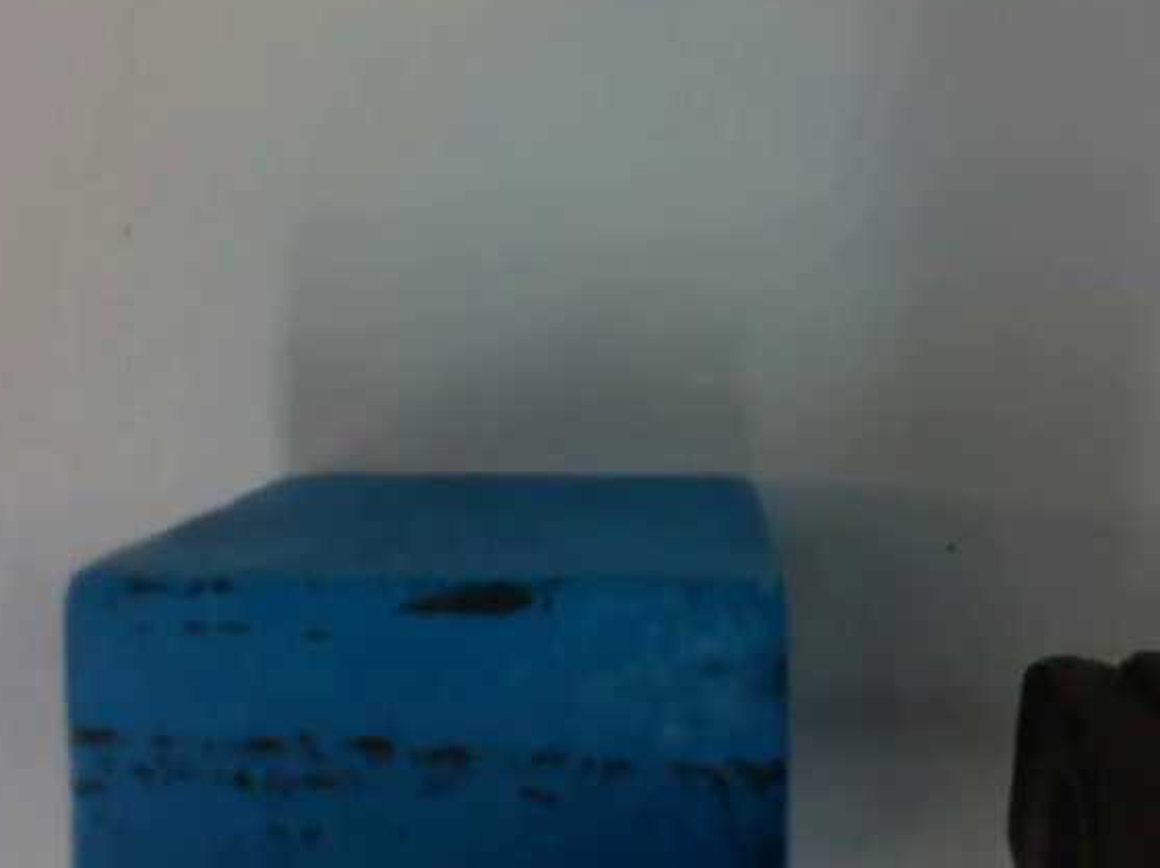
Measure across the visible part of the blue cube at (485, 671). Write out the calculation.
True span ≈ 5.1 cm
Edges: (69, 671), (784, 671)
Span in the image = 784 - 69 = 715 px
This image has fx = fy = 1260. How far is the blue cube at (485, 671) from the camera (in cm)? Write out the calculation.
Depth = focal length * true span / span in the image = 1260 * 5.1 / 715 = 9.0 cm
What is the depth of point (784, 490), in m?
0.139
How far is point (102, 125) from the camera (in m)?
0.142
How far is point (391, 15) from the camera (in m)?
0.139
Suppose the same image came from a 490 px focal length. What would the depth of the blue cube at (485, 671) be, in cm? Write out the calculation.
Depth = focal length * true span / span in the image = 490 * 5.1 / 715 = 3.5 cm
